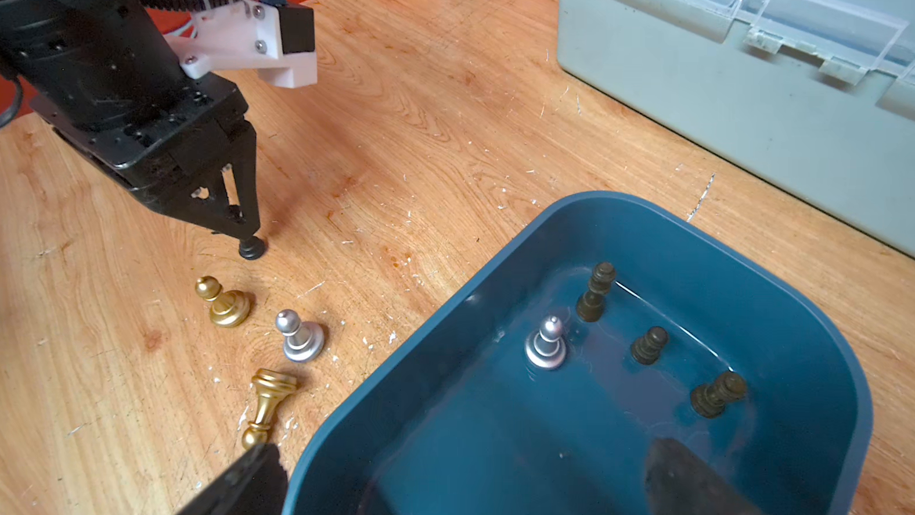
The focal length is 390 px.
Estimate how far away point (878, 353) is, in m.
0.244
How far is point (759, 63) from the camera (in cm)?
27.0
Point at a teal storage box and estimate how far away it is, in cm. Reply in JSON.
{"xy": [461, 310], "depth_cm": 20.3}
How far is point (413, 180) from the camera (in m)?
0.343
